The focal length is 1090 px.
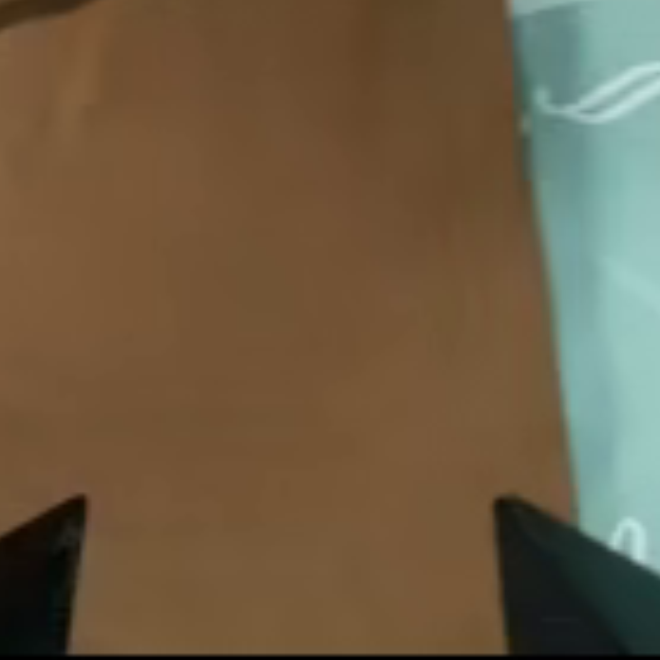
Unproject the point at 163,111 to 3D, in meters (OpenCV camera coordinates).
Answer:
(-0.043, -0.056, 0.277)

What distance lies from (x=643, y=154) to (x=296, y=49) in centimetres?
8.2

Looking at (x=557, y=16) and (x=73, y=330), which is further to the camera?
(x=73, y=330)

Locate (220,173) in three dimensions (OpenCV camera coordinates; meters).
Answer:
(-0.028, -0.040, 0.273)

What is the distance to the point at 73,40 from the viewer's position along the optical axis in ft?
0.938

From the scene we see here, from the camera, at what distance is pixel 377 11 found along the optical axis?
0.784 ft

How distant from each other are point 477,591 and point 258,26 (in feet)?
0.475

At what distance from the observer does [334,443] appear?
27.6cm

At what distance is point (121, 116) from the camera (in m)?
0.285

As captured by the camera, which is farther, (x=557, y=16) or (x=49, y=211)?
(x=49, y=211)

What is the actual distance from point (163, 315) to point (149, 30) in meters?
0.075

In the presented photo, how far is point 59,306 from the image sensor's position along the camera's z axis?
30.9 cm

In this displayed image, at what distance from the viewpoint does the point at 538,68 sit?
0.226 m

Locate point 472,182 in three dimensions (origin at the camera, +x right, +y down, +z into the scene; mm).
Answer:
(31, -32, 239)

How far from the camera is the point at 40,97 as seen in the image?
0.298 metres

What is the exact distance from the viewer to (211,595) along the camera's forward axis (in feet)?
1.004

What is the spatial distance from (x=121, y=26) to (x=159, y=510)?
134 mm

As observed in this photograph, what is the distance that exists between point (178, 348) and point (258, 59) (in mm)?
82

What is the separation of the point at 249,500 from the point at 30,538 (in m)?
0.126

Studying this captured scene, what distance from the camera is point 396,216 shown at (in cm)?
25.0
